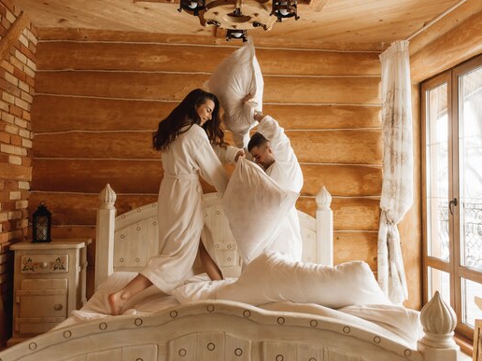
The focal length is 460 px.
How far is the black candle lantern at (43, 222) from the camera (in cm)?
348.0
